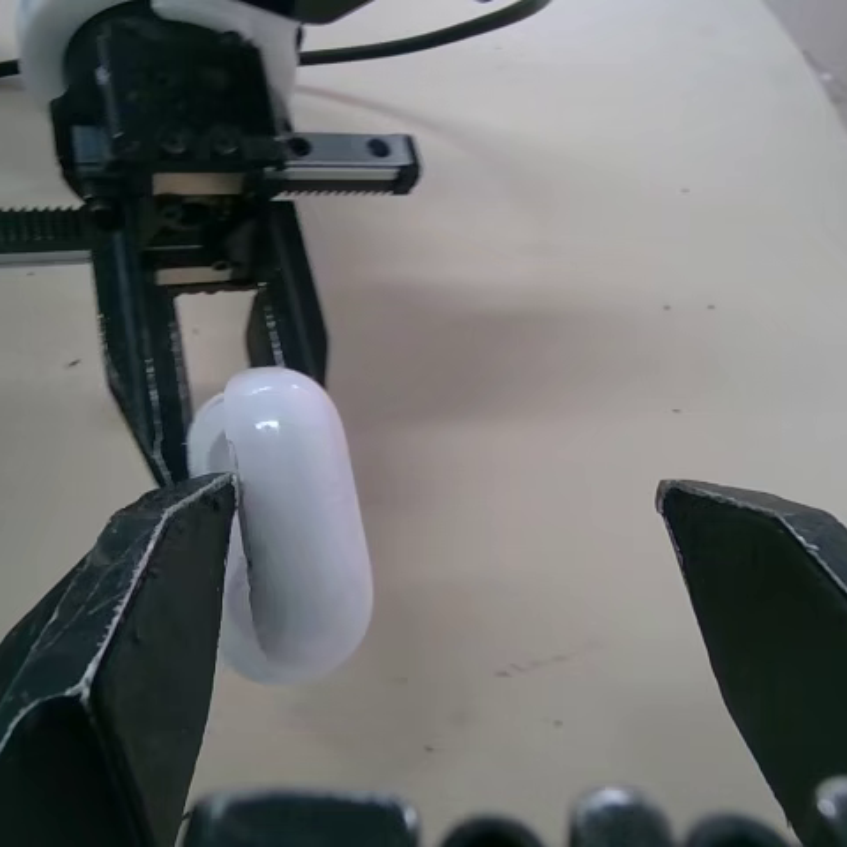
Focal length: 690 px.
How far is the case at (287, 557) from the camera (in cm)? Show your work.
Actual size ≈ 5.1 cm
Endpoints: (255, 370), (308, 680)
Size in pixels = √((308 − 255)² + (680 − 370)²) = 314 px
Depth = focal length × actual size ÷ size in pixels = 690 × 5.1 ÷ 314 = 11.2 cm
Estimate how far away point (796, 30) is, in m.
0.35
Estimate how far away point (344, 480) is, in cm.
11.1
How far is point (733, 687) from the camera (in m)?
0.09
